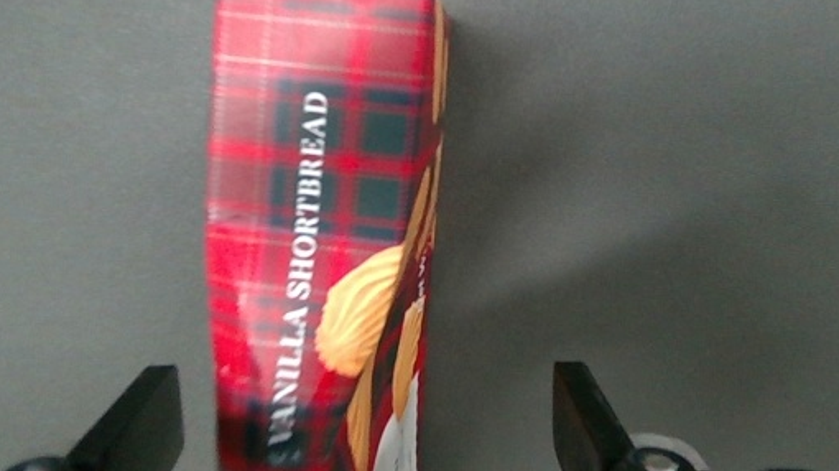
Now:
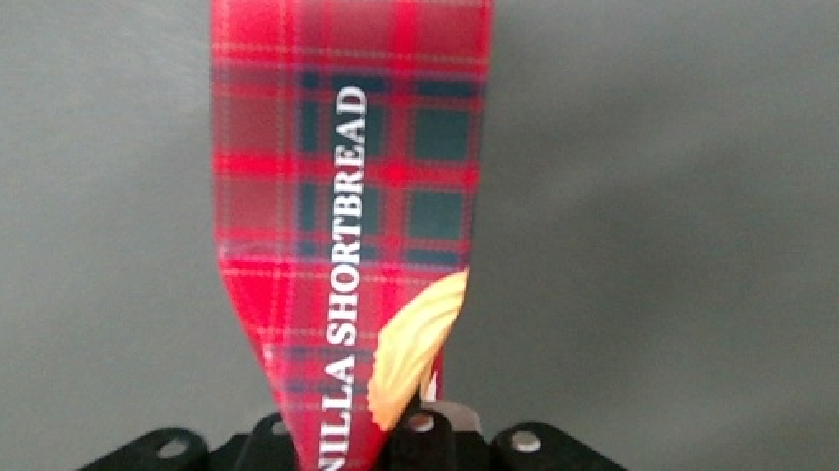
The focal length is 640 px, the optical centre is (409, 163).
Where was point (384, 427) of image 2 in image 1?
moved
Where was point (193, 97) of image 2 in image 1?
[101, 115]
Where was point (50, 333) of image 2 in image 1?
out of view
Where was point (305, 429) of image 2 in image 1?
moved
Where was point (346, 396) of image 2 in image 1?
moved
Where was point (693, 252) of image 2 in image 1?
[735, 274]
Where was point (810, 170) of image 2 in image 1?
out of view
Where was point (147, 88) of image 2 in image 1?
[47, 106]
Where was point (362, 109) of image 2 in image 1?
moved
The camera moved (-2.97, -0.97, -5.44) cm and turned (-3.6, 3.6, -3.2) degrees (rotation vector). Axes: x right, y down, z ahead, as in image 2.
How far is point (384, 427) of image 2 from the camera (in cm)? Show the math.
Match in image 1: it moved, so can't triangulate
Depth by eye ≈ 9.6 cm
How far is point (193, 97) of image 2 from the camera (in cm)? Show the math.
Match in image 1: (101, 115)
Lens distortion: small
With the camera's turn undone = (101, 115) rotated by (3.6, -3.6, 3.2) degrees = (52, 53)
Disparity in x = 52 − 193 = -141 px
Pixels from centre = 52 − 409 = -357 px
Depth = (focal length × move right − pixels from centre × move ahead) ÷ disparity = (640 × (-2.97) − (-357) × (-5.44)) ÷ (-141) = (-1900.8 − 1942.08) ÷ (-141) = -3842.88 ÷ (-141) = 27.3 cm
